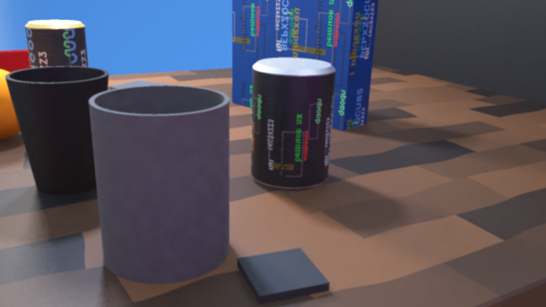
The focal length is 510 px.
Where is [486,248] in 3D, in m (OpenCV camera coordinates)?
(0.156, 0.070, 0.373)

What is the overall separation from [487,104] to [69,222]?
677mm

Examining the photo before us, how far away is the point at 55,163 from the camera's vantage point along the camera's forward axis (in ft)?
1.406

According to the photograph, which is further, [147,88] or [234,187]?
[234,187]

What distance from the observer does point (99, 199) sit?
323 mm

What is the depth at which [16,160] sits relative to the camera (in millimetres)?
520

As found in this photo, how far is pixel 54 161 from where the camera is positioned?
1.404 ft

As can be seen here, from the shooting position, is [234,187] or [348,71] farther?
[348,71]

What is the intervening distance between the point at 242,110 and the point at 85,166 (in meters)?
0.329

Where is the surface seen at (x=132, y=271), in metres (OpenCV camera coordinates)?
(-0.087, 0.073, 0.318)

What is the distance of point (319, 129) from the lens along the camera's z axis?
0.451 m

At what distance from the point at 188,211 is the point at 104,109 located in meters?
0.076

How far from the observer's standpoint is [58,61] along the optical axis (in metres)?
0.608

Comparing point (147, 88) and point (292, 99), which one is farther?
point (292, 99)

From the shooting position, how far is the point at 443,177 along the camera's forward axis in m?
0.510

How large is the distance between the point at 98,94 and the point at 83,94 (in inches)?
3.78

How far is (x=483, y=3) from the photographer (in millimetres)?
917
